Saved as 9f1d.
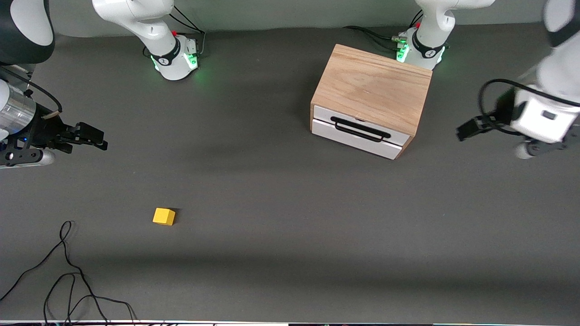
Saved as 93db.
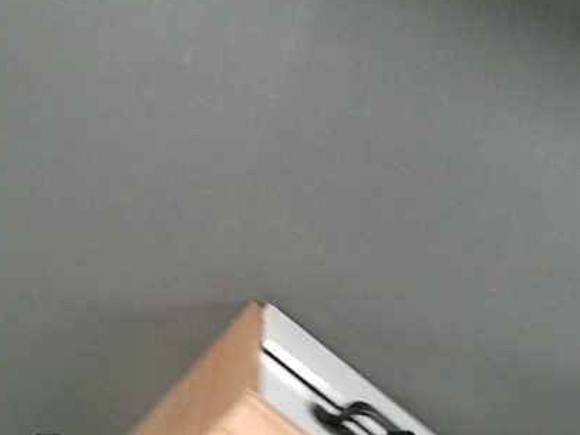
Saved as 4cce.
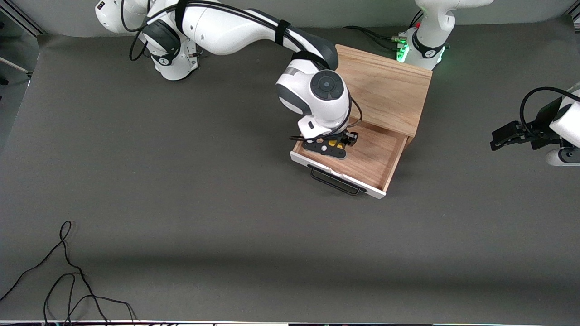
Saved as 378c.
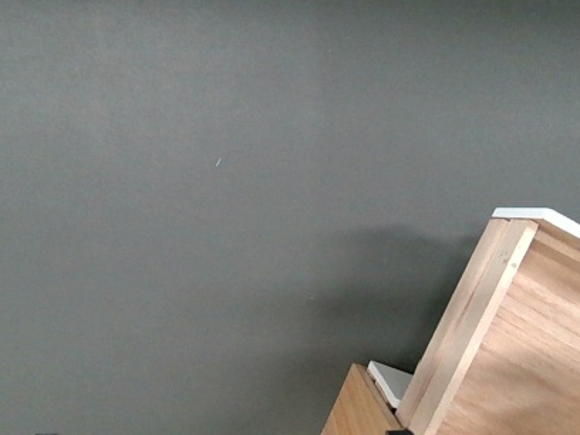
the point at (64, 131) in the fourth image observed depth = 54.1 cm
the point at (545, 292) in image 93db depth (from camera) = 60.2 cm
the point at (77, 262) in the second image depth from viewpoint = 57.5 cm
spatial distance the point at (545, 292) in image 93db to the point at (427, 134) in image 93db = 21.7 cm
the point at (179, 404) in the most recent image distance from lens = 57.9 cm
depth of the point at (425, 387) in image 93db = 61.5 cm
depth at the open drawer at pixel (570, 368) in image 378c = 48.8 cm
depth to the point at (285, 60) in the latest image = 55.2 cm
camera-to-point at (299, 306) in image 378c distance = 57.8 cm
